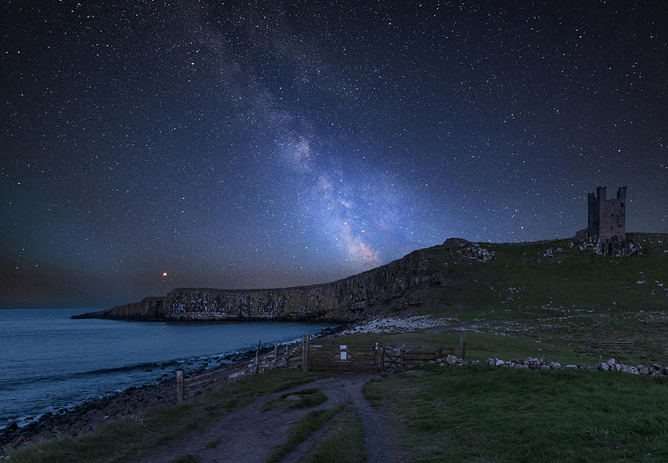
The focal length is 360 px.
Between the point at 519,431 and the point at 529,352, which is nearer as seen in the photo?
the point at 519,431

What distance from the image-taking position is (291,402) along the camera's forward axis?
18.7 m

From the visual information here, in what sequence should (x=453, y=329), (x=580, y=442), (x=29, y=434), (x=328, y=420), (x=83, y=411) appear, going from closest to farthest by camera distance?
(x=580, y=442), (x=328, y=420), (x=29, y=434), (x=83, y=411), (x=453, y=329)

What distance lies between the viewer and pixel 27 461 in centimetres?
1061

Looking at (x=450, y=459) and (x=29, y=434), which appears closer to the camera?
(x=450, y=459)

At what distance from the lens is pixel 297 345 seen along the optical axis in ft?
164

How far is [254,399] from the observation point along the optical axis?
2024 centimetres

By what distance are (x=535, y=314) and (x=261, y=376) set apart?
66698mm

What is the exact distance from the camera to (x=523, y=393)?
15.8 meters

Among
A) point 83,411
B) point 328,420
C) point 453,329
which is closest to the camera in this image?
point 328,420

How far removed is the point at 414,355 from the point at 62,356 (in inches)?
2782

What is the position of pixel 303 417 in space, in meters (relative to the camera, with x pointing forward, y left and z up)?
(15.62, 1.34, -8.25)

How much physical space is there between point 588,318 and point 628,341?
105 feet

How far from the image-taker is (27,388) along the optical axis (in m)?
40.2

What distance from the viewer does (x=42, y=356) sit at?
67.9 m

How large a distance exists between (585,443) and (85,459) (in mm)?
15226

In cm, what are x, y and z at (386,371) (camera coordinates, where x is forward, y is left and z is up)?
(2721, -402, -1086)

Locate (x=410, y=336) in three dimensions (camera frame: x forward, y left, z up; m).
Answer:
(44.07, -9.45, -13.17)

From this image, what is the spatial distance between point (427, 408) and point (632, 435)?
25.7 feet

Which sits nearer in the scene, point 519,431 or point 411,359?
point 519,431

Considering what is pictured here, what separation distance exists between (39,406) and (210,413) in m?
27.5

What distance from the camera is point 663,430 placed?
32.3 feet

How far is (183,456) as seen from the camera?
452 inches
